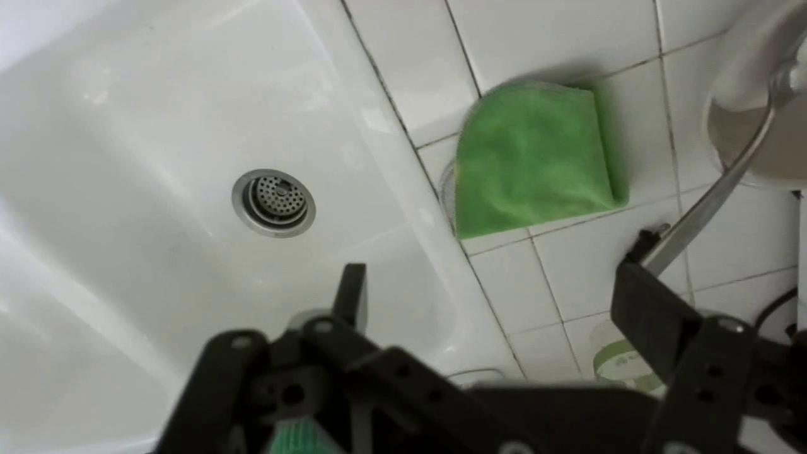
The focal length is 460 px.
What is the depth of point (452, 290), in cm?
42.1
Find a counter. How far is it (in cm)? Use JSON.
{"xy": [410, 70], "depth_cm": 30.2}
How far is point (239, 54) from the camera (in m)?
0.490
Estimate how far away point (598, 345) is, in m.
0.440
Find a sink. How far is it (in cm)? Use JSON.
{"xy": [379, 125], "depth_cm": 32.5}
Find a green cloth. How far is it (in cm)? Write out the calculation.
Location: (536, 161)
Endpoints: (447, 168), (609, 135)
Size in pixels = sqrt((609 - 447)**2 + (168 - 135)**2) = 165 px
Actual size ~ 11.0 cm
Distance from the camera = focal length * actual size / size in pixels = 460 * 11.0 / 165 = 30.7 cm
